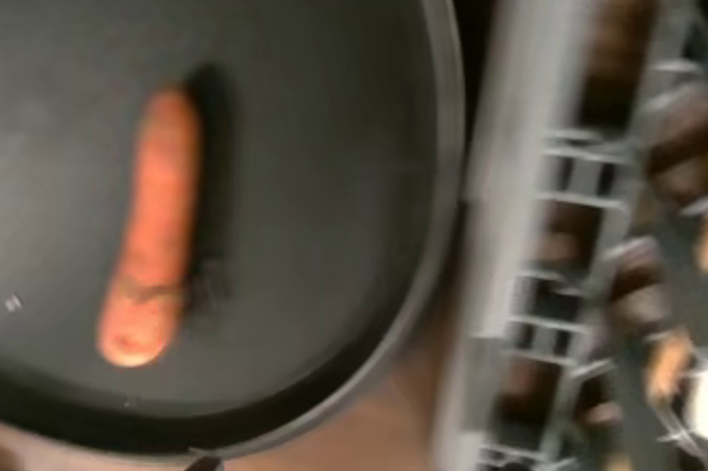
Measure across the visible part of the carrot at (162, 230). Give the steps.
True size ~ 2.5 cm
Edge pixels: (128, 223), (189, 236)
Size in the image = sqrt((189 - 128)**2 + (236 - 223)**2) = 62 px
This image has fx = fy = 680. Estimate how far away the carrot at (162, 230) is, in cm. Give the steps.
Distance = focal length * true size / size in the image = 680 * 2.5 / 62 = 27.4 cm
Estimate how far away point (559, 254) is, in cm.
25.0
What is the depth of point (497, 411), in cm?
29.4
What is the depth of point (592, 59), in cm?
21.7
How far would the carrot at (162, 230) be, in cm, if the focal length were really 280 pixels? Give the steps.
Distance = focal length * true size / size in the image = 280 * 2.5 / 62 = 11.3 cm
